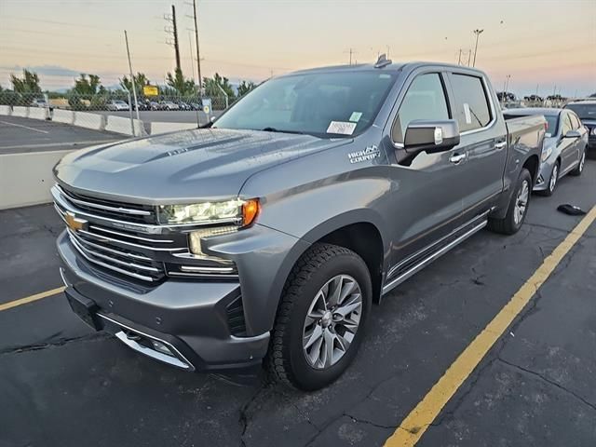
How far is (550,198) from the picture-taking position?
24.6 feet

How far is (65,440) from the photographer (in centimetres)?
220

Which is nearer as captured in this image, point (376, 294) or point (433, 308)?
point (376, 294)

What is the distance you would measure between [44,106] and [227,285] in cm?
2847

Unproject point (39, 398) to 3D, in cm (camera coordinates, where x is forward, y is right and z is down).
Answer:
(250, -156, 105)

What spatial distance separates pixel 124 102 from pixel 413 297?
24.5m

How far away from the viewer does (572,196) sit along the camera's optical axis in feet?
25.2

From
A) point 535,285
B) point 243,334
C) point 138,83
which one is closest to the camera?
point 243,334

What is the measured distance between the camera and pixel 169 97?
23.2m

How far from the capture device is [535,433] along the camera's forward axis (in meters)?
2.22

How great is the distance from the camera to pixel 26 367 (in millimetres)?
2775

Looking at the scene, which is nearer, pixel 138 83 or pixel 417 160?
pixel 417 160

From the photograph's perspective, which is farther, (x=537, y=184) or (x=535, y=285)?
(x=537, y=184)

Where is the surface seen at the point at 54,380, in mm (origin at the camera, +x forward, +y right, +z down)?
(2652, -1560, 1005)

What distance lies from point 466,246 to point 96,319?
13.7 ft

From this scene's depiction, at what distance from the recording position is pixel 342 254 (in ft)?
7.88

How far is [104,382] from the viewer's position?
8.68 ft

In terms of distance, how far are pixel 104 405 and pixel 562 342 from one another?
124 inches

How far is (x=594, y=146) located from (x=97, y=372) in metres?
13.8

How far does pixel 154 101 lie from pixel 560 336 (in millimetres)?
26844

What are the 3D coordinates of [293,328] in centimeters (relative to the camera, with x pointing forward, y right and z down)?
(218, -2, 55)

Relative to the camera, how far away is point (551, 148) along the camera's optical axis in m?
7.30

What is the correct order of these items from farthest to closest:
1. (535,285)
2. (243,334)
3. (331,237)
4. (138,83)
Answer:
(138,83)
(535,285)
(331,237)
(243,334)
